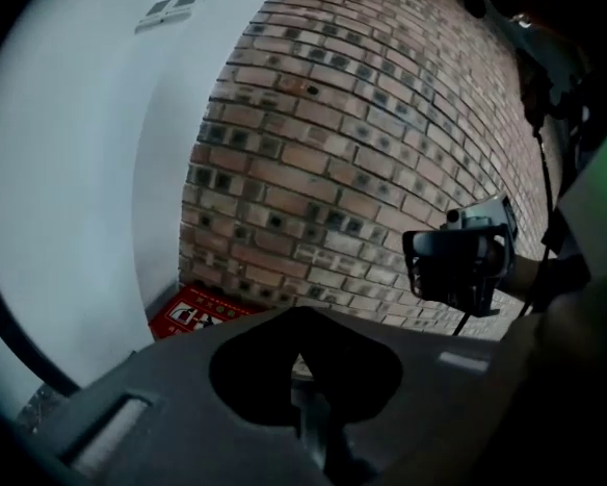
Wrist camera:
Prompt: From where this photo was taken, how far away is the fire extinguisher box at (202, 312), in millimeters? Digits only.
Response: 391

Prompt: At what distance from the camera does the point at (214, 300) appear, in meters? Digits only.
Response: 0.445

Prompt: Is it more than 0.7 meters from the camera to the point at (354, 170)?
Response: No

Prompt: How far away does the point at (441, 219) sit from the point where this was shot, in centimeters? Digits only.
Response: 43.1

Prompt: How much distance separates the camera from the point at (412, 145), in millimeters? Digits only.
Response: 349

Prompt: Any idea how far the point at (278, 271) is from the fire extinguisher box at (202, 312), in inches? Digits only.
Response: 10.1

